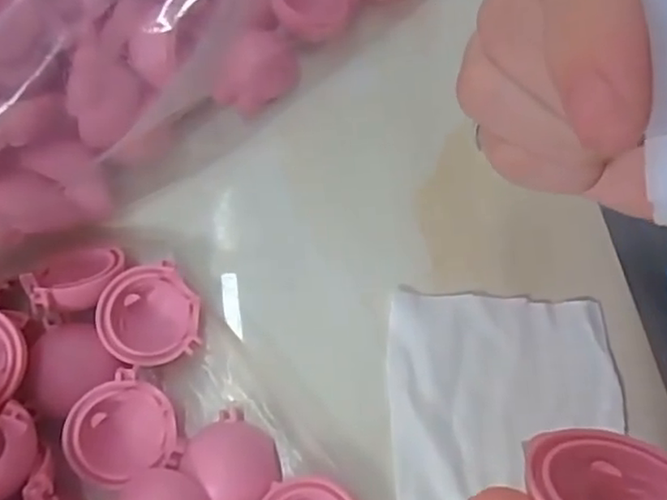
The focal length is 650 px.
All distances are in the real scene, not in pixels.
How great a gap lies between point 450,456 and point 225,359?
7.3 cm

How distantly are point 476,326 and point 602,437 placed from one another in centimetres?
8.7

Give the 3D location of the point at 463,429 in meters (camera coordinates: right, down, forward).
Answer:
(0.038, 0.052, 0.195)

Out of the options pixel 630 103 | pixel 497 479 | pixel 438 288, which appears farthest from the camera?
pixel 438 288

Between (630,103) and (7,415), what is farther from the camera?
(7,415)

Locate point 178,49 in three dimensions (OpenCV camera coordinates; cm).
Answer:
(-5.3, -6.9, 21.9)

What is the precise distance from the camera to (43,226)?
0.20 meters

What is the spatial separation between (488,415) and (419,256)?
0.174 ft

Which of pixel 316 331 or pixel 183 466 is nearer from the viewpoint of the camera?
pixel 183 466

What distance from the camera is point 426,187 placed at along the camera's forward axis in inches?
8.77

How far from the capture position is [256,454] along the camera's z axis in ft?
0.62

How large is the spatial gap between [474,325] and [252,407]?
72 millimetres

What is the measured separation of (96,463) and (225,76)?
0.425ft

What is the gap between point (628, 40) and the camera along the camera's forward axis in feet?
0.31

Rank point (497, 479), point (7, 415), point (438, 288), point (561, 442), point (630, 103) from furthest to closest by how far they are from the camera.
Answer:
point (438, 288)
point (497, 479)
point (7, 415)
point (561, 442)
point (630, 103)

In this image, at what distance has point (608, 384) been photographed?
7.74 inches

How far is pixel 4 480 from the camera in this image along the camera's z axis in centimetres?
17.0

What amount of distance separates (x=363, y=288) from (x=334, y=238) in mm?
21

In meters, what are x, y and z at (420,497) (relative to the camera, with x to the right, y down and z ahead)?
(0.025, 0.068, 0.188)

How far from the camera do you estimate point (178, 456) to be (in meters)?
0.19

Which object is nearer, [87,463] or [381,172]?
[87,463]

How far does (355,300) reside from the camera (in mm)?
211

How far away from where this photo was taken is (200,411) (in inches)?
7.89
